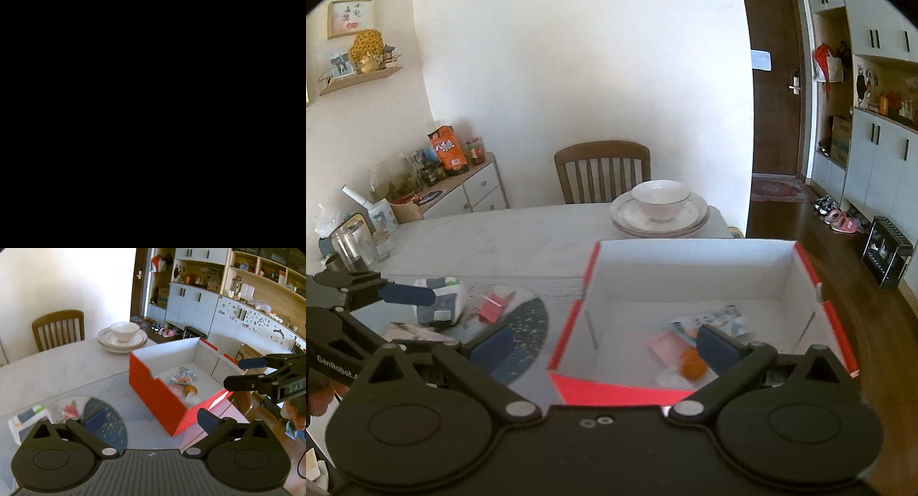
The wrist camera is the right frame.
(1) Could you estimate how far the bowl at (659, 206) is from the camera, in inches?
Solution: 20.0in
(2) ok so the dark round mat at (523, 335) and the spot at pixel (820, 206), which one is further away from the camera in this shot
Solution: The spot at pixel (820, 206)
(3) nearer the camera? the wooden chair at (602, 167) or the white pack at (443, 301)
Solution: The white pack
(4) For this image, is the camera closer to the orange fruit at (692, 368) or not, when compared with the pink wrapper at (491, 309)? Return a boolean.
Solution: True
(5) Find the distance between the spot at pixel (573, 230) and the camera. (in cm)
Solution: 63.9cm
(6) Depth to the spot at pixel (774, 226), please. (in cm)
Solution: 189.7cm
